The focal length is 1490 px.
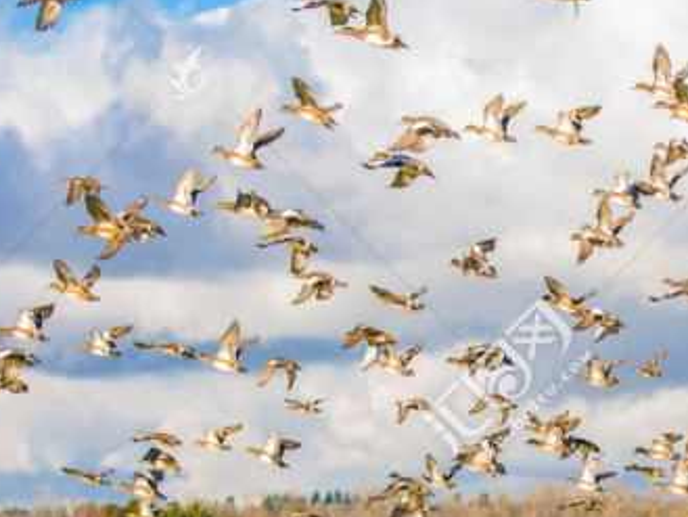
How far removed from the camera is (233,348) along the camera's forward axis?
26.0m

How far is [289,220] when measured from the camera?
25.4 meters

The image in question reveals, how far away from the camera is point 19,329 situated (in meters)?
26.6

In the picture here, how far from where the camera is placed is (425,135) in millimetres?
25102

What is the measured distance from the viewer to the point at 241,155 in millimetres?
24079
